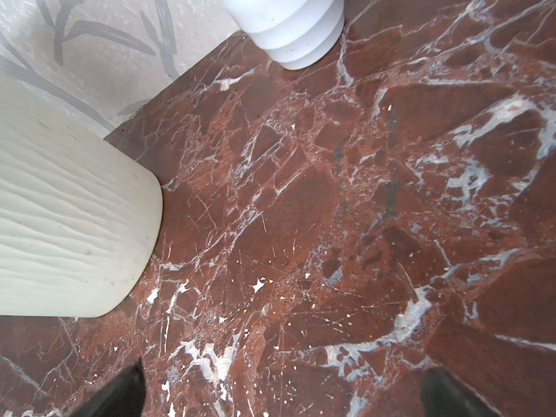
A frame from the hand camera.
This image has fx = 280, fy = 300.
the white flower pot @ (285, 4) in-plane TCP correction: right 10 mm, then up 136 mm
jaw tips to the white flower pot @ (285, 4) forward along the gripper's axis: 251 mm
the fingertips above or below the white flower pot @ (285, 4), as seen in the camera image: below
